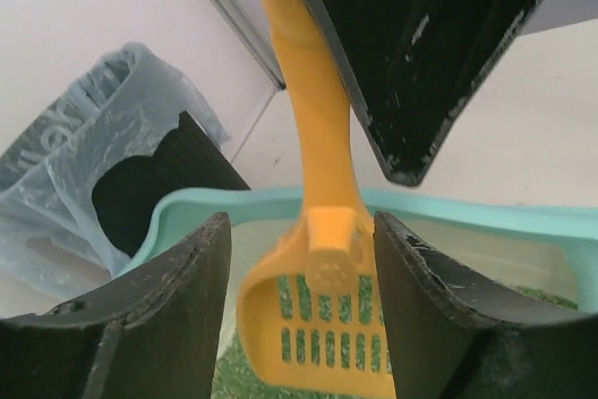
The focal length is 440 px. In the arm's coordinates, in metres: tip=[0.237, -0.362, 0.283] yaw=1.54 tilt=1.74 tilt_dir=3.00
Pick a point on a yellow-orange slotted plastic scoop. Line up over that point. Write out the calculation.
Yellow-orange slotted plastic scoop: at (310, 328)
Where the gripper would land: (330, 256)
Gap right in the picture ≈ -0.043 m
Gap up in the picture ≈ 0.013 m (measured parallel to the ground, though from here the point appears below the landing spot)
Picture right, in the arm's axes = (cos(yaw), sin(yaw)) = (cos(1.54), sin(1.54)) = (0.031, 1.000)
Picture up, in the arm's axes = (-sin(yaw), cos(yaw)) = (-1.000, 0.031)
Move = gap right × picture right + gap up × picture up = -0.043 × (0.031, 1.000) + 0.013 × (-1.000, 0.031) = (-0.014, -0.043) m
New position = tip + move = (0.237, -0.362) + (-0.014, -0.043) = (0.223, -0.405) m
Length of the move = √((-0.014)² + (-0.043)²) = 0.045 m
Lined up before moving (within 0.02 m)? 0.045 ≥ 0.02, so no
